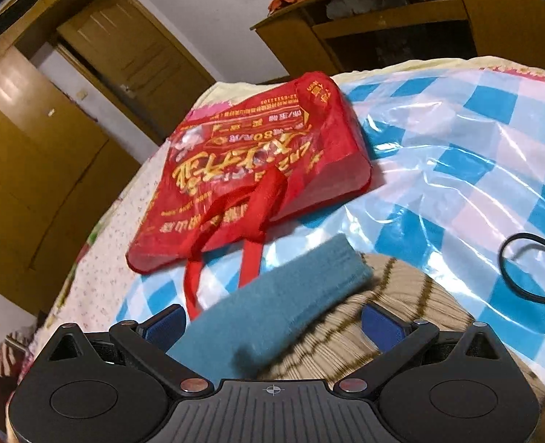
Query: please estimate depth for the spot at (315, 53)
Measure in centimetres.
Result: I'd say 100.8 cm.
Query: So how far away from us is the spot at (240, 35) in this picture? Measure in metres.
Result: It's about 1.805 m away.
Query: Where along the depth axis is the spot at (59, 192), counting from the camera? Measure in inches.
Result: About 61.0 in.
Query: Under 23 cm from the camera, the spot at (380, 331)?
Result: Yes.
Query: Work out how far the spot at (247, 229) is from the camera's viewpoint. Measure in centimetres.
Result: Maybe 27.9 cm.
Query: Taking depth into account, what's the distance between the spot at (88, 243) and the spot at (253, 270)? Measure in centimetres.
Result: Approximately 93.7 cm.
